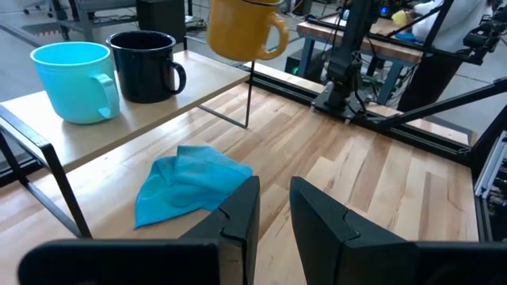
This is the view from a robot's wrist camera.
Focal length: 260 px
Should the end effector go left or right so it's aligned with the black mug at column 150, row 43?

The answer is left.

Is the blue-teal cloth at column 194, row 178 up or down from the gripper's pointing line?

Shift down.

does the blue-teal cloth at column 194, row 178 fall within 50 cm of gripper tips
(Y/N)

Y

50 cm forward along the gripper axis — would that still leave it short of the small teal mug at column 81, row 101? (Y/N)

N

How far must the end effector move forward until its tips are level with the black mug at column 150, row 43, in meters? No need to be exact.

It's 0.37 m.

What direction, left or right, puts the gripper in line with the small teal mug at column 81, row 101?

I'd say left.

